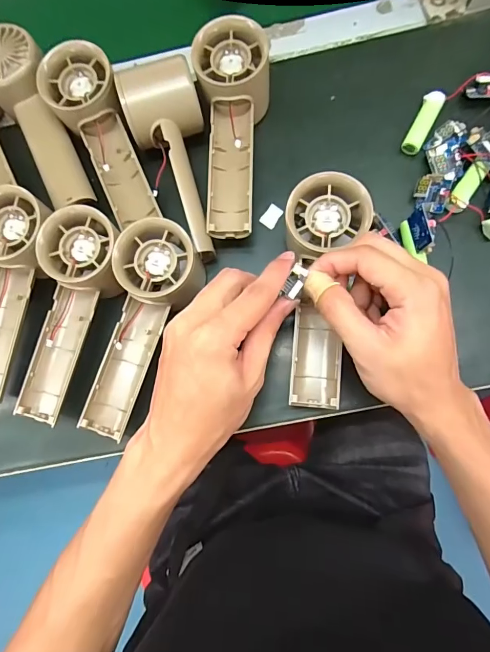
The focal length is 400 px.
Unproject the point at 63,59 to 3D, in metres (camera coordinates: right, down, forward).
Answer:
(-0.138, -0.204, 0.309)

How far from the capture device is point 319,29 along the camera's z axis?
1.168 ft

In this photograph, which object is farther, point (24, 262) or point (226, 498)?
point (226, 498)

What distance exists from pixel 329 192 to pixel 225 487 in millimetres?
348

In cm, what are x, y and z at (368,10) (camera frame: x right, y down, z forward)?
(10.7, -27.4, 35.4)

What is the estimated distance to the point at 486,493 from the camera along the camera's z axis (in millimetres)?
247

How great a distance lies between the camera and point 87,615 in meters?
0.24

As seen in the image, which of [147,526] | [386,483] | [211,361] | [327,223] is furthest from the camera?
[386,483]

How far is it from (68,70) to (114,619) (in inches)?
15.80

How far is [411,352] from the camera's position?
0.735 ft

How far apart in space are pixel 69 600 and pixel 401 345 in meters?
0.25

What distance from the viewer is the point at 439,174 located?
0.31 m

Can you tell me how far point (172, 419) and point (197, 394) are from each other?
0.02 meters

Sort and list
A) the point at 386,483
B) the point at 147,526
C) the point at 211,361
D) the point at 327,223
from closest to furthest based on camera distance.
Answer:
the point at 211,361 → the point at 147,526 → the point at 327,223 → the point at 386,483

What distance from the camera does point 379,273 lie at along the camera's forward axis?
231mm

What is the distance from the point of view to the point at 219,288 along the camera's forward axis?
24.0 cm

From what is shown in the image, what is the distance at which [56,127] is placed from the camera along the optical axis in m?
0.32

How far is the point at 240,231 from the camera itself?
0.30 meters

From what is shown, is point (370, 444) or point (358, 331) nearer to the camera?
point (358, 331)

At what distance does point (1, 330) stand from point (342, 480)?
0.40 m

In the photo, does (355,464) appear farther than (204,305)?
Yes

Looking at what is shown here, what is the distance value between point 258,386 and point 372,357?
0.229ft

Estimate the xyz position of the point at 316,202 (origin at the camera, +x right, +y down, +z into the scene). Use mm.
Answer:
(49, -85, 279)
